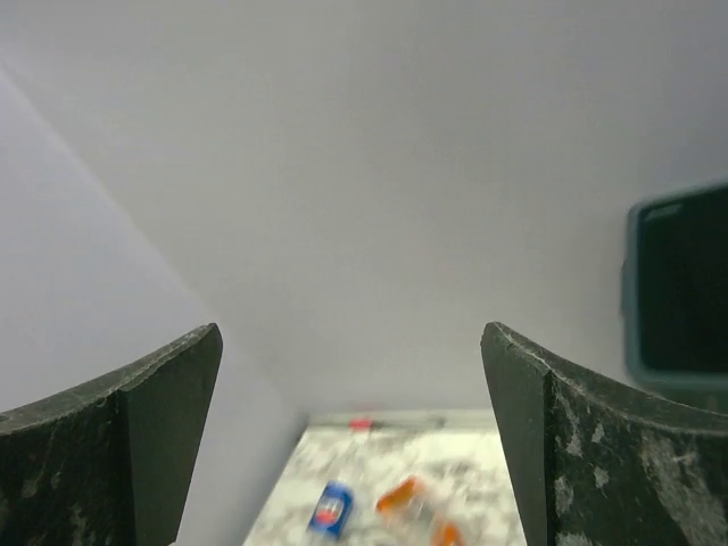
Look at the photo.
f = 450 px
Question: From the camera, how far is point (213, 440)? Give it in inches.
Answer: 34.7 in

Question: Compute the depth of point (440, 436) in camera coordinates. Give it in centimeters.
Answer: 81.7 cm

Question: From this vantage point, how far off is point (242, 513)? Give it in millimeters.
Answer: 898 mm

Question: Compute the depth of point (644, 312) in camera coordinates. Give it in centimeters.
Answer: 39.7 cm

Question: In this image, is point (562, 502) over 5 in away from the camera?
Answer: No

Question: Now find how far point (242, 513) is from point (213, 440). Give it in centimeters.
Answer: 16.5 cm

